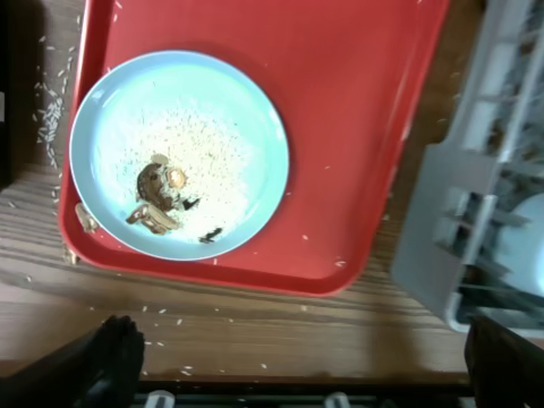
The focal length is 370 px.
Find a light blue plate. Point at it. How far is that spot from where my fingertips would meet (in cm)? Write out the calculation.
Where the fingertips would meet: at (300, 334), depth ≈ 9.5 cm
Light blue plate: at (186, 74), depth ≈ 32.1 cm
Ahead = object depth - fingertip depth = 32.1 - 9.5 = 22.6 cm
Right of the fingertips ≈ -10.2 cm
Down from the fingertips ≈ -14.8 cm
Total distance = sqrt(ahead^2 + right^2 + down^2) = sqrt(22.6^2 + (-10.2)^2 + (-14.8)^2) = 28.9 cm
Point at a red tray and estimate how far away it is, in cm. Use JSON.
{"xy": [334, 54], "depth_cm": 34.7}
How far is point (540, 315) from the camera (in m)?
0.38
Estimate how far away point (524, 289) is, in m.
0.37
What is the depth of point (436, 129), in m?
0.39
